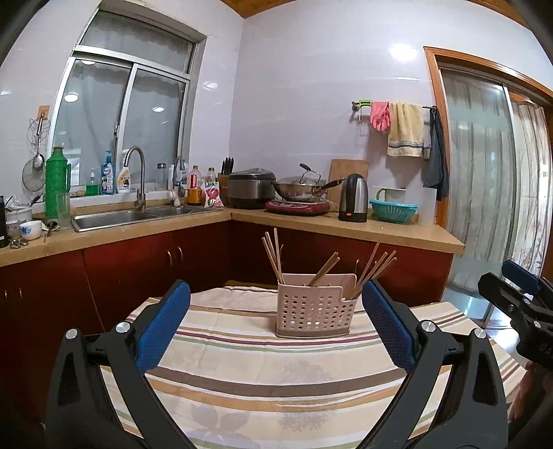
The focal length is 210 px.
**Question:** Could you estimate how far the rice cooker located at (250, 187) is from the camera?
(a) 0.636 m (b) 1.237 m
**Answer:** (b) 1.237 m

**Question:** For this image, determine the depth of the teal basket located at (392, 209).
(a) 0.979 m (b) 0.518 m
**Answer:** (a) 0.979 m

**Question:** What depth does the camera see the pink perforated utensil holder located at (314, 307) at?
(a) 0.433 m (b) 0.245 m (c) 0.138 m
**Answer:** (a) 0.433 m

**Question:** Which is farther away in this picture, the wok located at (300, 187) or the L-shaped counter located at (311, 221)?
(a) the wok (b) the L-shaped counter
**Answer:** (a) the wok

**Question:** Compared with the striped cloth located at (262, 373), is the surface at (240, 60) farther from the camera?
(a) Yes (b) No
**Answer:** (a) Yes

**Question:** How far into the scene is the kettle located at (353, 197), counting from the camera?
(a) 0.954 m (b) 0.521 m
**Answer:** (a) 0.954 m

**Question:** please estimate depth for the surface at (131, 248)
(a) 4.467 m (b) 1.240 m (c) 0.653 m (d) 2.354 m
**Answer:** (c) 0.653 m

